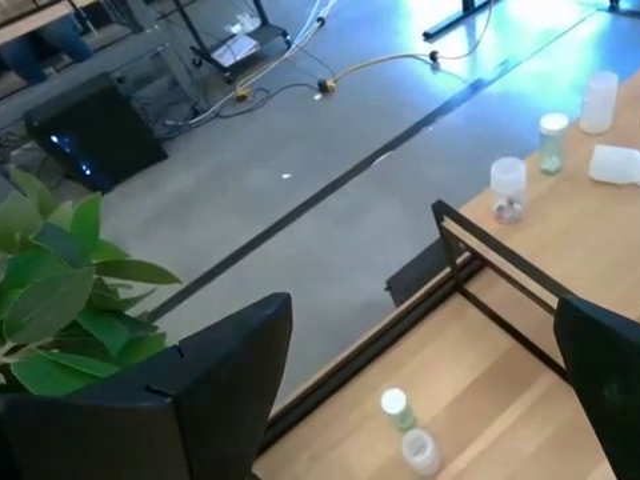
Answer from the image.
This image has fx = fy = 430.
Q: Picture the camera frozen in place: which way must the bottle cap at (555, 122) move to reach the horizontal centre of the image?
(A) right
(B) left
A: (B)
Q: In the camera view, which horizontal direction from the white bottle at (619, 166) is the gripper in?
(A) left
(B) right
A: (A)
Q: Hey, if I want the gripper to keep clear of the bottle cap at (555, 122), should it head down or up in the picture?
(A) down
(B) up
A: (A)
